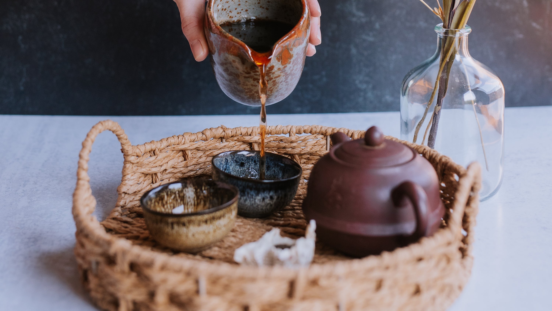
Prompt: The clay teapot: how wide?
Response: 0.104m wide.

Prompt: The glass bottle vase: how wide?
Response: 0.114m wide.

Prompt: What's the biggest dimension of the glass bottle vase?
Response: It measures roughly 0.180m.

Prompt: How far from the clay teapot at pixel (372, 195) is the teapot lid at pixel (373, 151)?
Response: It comes to 0.040m.

